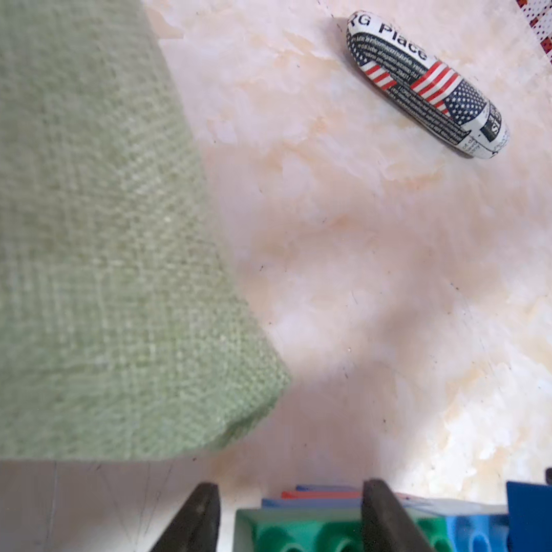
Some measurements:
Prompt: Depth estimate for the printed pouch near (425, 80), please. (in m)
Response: 0.258m

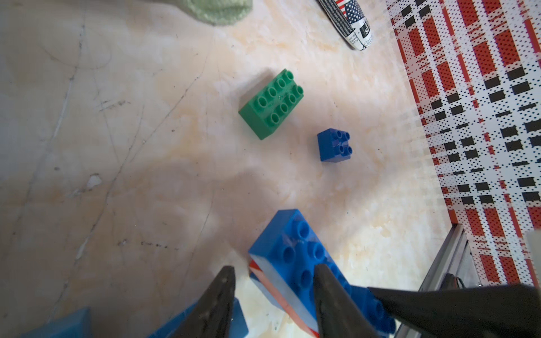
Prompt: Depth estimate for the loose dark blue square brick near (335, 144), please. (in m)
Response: 0.213m

